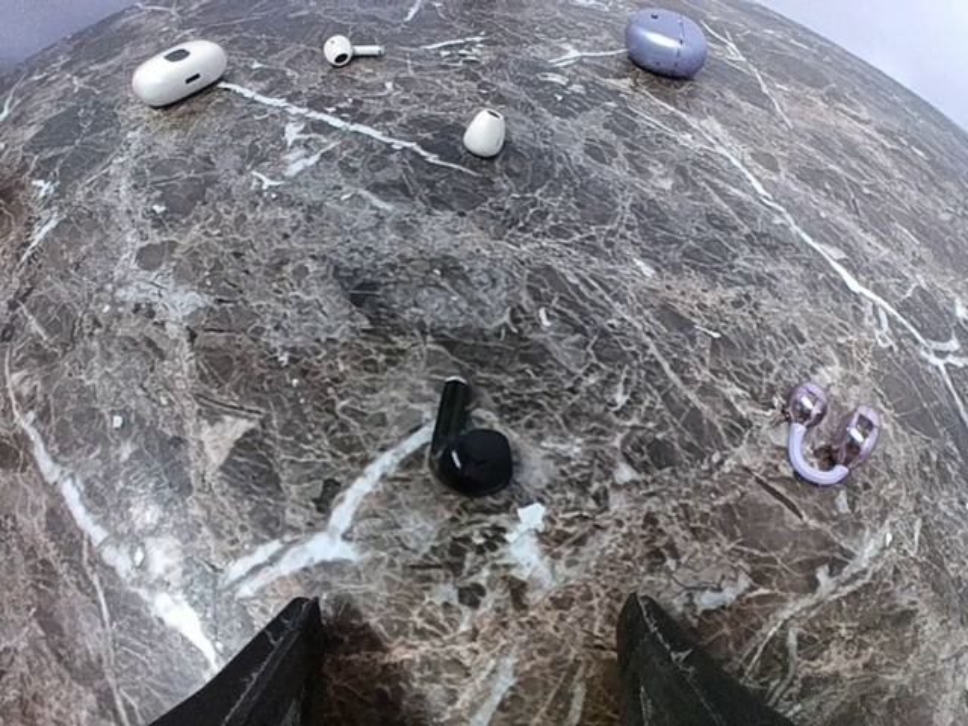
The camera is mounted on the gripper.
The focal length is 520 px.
Prompt: If a point cloud filter discards everything beyond a cutoff distance, which of the dark earbud at x=472, y=462 or the white earbud at x=341, y=52 could survive while the other is cut?
Response: the dark earbud

Prompt: A graduated filter darkens the photo progressively toward its top edge. Which of the white earbud at x=341, y=52 or the dark earbud at x=472, y=462 gets darkened more?
Response: the white earbud

Prompt: Using top-left origin pixel coordinates, which of the white earbud at x=341, y=52 or the dark earbud at x=472, y=462 has the minimum vertical coordinate?
Response: the white earbud

